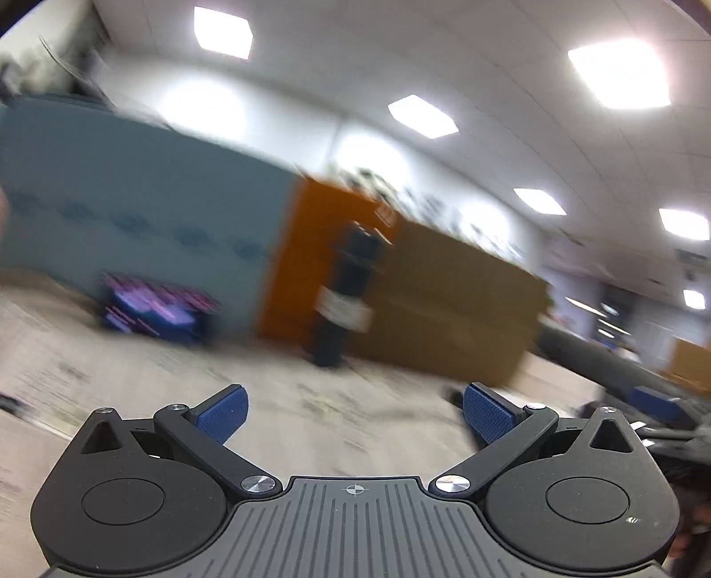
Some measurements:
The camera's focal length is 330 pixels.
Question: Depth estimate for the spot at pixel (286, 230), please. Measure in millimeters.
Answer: 516 millimeters

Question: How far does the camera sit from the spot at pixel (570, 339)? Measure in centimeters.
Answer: 169.6 centimeters

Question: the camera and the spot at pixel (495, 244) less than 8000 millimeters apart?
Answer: yes

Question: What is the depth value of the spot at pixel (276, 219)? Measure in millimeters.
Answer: 467 millimeters

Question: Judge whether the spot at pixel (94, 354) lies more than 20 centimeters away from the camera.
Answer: yes

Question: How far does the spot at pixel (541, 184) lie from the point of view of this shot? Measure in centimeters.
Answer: 348.6 centimeters

